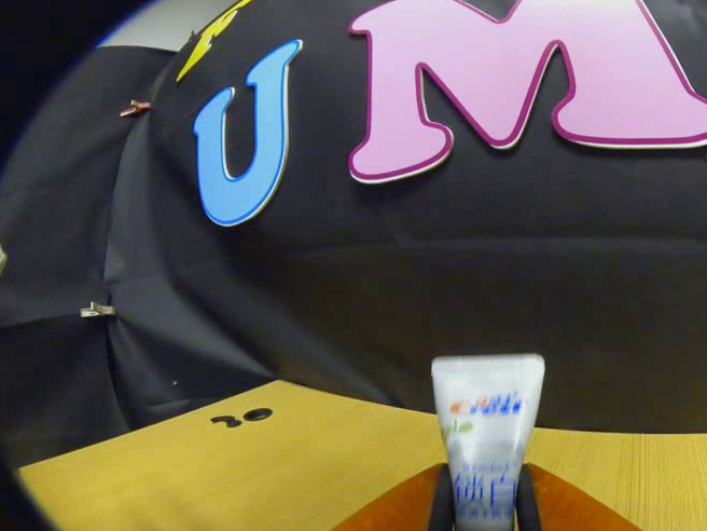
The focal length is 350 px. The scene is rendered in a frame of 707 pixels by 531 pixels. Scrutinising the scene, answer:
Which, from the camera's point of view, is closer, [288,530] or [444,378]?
[444,378]

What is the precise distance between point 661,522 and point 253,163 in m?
0.660

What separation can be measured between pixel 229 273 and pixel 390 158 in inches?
16.66

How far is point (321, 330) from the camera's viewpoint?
51.6 cm

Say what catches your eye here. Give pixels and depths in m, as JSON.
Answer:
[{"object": "toothpaste", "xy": [485, 433], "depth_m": 0.102}]

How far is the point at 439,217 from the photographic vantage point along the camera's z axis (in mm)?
325

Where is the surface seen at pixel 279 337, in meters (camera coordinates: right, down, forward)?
(-0.137, 0.136, 0.600)

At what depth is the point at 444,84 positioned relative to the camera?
0.949 ft

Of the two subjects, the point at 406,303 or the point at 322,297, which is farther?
the point at 322,297

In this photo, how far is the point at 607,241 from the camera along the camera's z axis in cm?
22.6

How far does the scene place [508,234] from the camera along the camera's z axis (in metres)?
0.284

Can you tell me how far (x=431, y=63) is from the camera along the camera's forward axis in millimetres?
295

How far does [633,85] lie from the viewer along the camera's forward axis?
0.181 metres

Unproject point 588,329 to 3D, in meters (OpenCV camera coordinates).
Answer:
(0.209, 0.063, 0.253)

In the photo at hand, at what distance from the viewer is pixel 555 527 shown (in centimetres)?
6.1

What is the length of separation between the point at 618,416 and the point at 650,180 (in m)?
0.278

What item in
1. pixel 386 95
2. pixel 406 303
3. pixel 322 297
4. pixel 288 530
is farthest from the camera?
pixel 322 297

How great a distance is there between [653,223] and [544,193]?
97 millimetres
